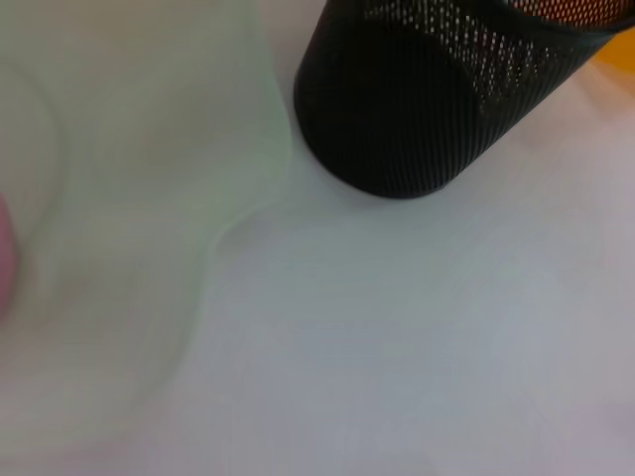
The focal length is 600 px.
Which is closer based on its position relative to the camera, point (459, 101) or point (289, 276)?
point (459, 101)

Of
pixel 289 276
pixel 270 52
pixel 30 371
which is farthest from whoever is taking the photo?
pixel 270 52

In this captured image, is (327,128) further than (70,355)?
Yes

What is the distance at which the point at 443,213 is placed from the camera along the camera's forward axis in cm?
24.8

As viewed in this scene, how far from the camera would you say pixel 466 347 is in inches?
9.06

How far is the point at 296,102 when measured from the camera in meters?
0.244

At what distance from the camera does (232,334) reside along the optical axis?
0.208 metres

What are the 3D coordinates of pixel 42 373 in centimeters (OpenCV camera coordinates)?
(-8.1, 4.0, 18.5)

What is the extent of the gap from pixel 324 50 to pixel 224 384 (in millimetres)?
119

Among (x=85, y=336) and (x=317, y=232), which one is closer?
(x=85, y=336)

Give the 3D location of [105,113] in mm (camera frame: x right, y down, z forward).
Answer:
(-73, -45, 218)

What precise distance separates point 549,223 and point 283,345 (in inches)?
5.10

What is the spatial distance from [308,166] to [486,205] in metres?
0.078

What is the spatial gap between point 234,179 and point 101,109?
0.053 metres

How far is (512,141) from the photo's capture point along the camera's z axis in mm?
270

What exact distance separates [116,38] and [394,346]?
155 mm

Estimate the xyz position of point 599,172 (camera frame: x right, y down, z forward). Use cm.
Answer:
(13.1, -3.1, 27.8)

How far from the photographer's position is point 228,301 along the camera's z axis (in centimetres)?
21.1

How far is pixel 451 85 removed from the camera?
0.590 ft

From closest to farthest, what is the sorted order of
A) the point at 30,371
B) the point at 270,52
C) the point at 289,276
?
the point at 30,371, the point at 289,276, the point at 270,52

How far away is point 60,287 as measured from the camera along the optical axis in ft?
0.635

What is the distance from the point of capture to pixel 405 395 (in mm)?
217

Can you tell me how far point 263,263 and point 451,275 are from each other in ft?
0.248
